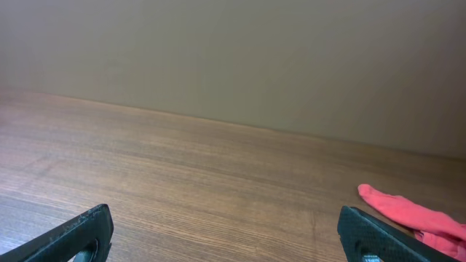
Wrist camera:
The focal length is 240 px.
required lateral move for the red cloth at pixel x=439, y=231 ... right
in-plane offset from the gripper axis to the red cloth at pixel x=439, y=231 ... 11.5 inches right / 7.7 inches down
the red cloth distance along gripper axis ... 6.8 inches
